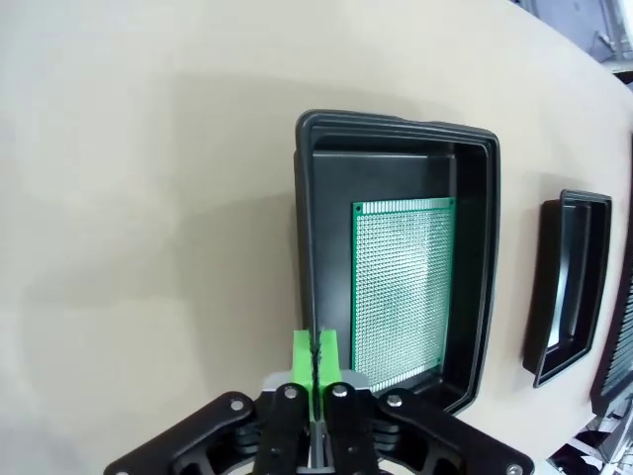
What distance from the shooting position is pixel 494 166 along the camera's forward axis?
0.177 metres

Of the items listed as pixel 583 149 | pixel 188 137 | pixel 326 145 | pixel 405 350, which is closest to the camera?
pixel 326 145

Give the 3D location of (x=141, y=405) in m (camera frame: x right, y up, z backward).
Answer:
(-0.104, -0.097, -0.179)

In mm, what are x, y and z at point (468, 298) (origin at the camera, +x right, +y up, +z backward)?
(90, -34, -198)

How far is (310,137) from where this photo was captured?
12.2 cm

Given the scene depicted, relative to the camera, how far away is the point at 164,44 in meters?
0.158

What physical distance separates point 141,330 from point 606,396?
662 millimetres

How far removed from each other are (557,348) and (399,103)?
1.078ft

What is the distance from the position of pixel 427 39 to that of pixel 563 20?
2359mm

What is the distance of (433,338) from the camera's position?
20.8cm

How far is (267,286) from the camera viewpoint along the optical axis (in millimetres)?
200

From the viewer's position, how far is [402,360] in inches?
7.84

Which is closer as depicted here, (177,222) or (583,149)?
(177,222)

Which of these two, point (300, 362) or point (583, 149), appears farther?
point (583, 149)

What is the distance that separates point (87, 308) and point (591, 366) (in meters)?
0.620

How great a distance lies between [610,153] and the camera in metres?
0.343

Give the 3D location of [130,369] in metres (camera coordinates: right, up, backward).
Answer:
(-0.106, -0.073, -0.175)

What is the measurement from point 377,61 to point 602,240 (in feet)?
1.069

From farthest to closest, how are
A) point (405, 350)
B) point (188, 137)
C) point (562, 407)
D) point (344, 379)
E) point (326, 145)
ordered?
point (562, 407)
point (405, 350)
point (188, 137)
point (326, 145)
point (344, 379)

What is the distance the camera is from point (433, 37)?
218mm

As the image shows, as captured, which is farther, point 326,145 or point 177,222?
point 177,222

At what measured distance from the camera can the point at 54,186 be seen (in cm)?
14.8

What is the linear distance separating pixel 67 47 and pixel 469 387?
0.313 meters
